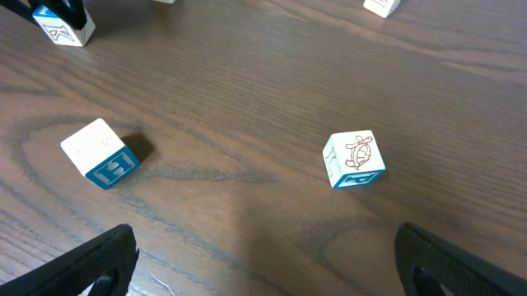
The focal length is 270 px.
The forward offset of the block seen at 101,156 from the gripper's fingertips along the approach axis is 0.077 m.
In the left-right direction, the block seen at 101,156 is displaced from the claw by 0.101 m left.
